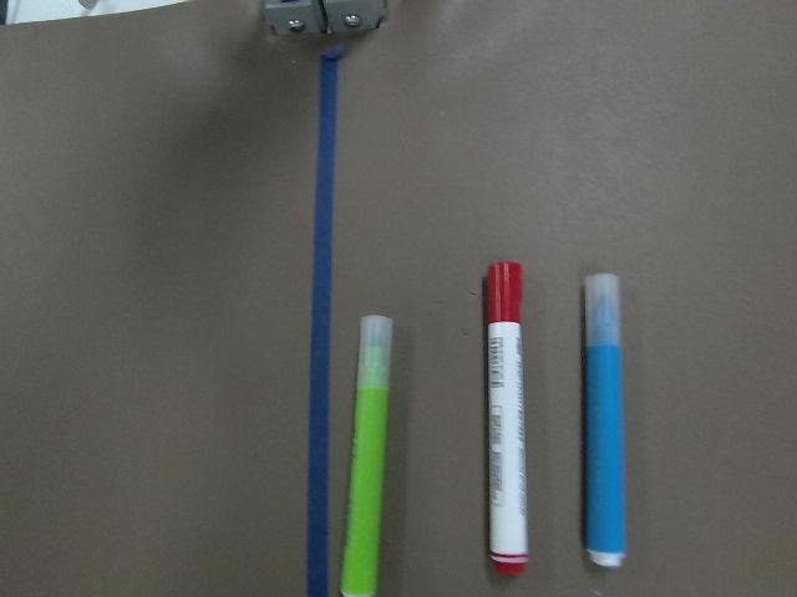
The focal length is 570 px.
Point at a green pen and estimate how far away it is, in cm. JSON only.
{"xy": [361, 552], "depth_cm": 26.6}
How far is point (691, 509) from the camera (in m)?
0.270
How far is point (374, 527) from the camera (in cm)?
27.1
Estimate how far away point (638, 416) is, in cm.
27.9
